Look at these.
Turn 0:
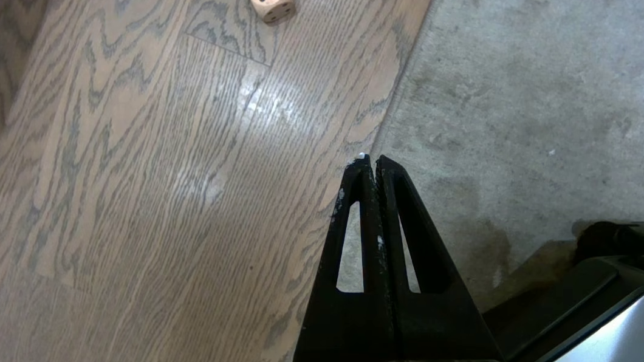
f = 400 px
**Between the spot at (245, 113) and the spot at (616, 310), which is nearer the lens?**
spot at (616, 310)

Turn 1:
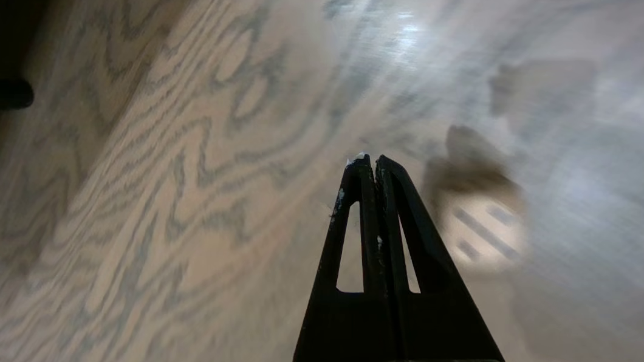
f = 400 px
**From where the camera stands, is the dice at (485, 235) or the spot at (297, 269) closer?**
dice at (485, 235)

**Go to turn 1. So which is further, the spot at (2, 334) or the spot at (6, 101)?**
spot at (2, 334)

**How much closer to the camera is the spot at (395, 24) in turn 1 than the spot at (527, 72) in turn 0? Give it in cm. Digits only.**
23.2

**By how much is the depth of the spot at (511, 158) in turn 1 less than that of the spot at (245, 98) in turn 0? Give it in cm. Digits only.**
26.1

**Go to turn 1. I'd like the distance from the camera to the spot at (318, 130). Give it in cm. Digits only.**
31.4

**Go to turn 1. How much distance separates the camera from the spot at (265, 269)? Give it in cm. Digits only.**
36.5

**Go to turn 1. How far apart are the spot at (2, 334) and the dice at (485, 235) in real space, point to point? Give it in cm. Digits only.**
60.2

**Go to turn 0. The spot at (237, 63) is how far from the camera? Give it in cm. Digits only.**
53.4

